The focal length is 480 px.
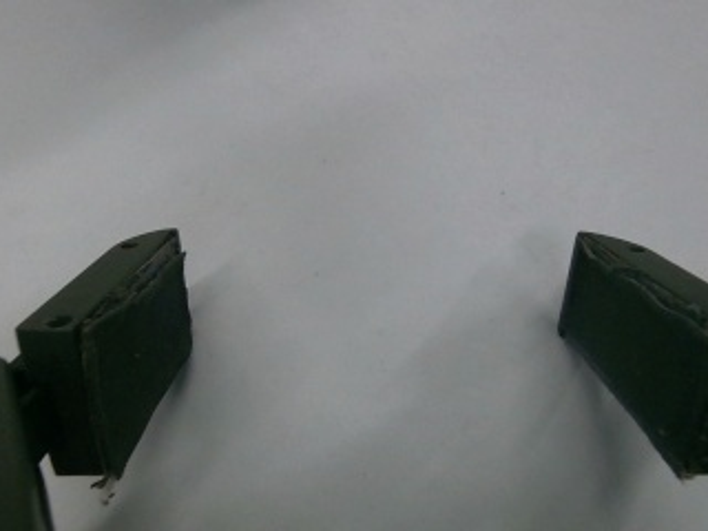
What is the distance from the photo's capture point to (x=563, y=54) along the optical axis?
142 millimetres

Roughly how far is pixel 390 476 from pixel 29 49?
0.150m

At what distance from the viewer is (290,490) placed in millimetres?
89

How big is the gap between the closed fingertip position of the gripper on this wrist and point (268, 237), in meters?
0.023

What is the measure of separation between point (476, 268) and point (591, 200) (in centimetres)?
3.7

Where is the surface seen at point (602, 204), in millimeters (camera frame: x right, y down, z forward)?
(61, -15, 119)

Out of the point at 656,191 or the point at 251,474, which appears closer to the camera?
the point at 251,474

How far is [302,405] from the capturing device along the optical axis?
0.096 m

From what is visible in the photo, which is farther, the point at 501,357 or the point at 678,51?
the point at 678,51

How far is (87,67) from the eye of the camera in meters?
0.134

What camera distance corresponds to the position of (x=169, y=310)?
0.082m

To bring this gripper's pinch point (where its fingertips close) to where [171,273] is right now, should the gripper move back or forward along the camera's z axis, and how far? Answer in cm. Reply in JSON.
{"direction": "back", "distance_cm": 2.5}

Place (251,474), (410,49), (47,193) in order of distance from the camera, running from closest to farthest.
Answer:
(251,474), (47,193), (410,49)

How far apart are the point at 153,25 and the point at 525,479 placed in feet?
0.505

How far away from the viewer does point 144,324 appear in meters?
0.074

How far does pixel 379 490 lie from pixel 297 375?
0.027 m

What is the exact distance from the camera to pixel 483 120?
0.130 meters

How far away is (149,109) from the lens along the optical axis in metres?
0.128

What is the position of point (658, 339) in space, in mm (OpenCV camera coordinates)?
(44, 11, 70)

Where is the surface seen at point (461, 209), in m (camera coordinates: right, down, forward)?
(0.026, -0.014, 0.117)

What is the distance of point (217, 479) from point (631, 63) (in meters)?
0.155

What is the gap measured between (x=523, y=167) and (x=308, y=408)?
0.262 feet

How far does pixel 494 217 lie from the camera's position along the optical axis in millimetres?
117

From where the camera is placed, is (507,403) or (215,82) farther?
(215,82)

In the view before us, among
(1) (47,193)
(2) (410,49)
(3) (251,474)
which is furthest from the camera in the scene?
(2) (410,49)

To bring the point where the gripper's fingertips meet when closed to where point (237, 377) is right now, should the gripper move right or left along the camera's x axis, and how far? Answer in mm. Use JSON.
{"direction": "left", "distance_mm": 27}

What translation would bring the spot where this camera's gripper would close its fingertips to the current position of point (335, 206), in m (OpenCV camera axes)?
(-0.007, -0.010, 0.009)
